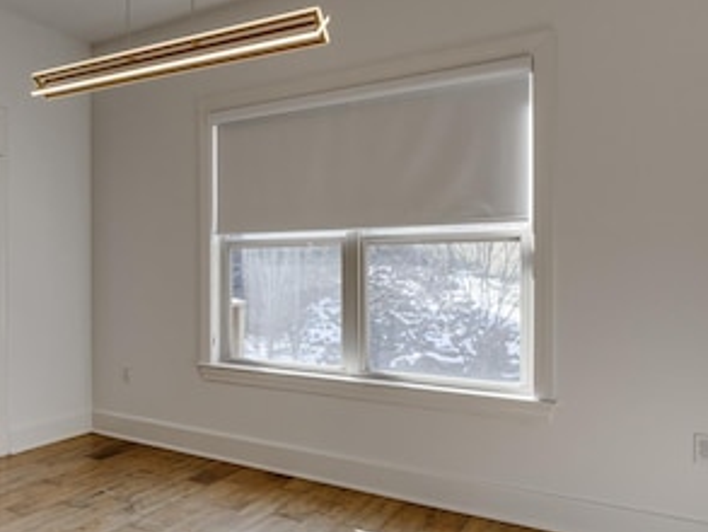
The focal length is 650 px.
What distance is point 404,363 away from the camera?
386 centimetres

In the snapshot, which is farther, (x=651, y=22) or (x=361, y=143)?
(x=361, y=143)

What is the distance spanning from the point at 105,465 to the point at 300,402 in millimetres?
1360

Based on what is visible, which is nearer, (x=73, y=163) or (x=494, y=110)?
(x=494, y=110)

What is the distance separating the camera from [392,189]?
150 inches

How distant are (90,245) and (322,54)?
2.34 meters

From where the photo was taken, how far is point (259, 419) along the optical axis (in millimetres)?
4173

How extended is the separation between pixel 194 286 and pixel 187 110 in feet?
4.08

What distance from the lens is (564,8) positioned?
11.3ft

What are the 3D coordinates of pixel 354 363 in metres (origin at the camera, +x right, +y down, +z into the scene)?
(-0.03, 0.59, 3.97)

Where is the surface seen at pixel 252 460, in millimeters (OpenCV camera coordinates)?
(-686, 1273, 4164)

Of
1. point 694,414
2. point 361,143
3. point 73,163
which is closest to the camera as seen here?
point 694,414

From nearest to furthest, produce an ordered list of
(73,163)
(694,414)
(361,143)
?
(694,414) → (361,143) → (73,163)

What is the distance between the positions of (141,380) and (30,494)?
1.30m

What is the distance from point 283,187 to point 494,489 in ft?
6.91

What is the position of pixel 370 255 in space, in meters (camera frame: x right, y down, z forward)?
(0.06, -0.06, 3.96)

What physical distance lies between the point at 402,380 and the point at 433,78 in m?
1.69

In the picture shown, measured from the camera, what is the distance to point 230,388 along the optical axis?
4.28m

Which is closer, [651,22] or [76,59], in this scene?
[651,22]

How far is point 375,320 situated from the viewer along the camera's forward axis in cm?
395

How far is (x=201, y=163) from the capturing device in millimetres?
4365

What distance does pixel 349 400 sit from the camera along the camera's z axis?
12.8 feet

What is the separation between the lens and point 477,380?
12.1ft
